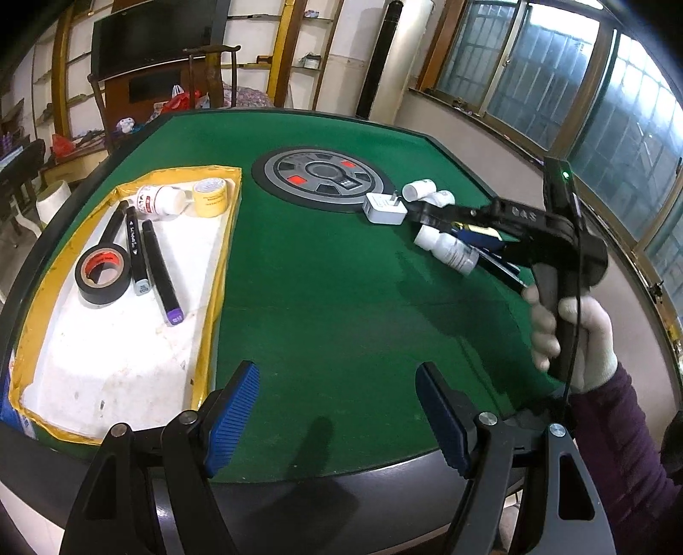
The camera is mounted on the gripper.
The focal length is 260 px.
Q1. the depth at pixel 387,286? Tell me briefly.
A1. Close to 258 mm.

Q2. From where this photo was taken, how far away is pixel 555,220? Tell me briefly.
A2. Roughly 157 mm.

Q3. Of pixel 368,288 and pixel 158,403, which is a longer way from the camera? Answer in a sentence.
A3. I'd go with pixel 368,288.

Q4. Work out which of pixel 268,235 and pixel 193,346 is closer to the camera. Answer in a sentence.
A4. I'd say pixel 193,346.

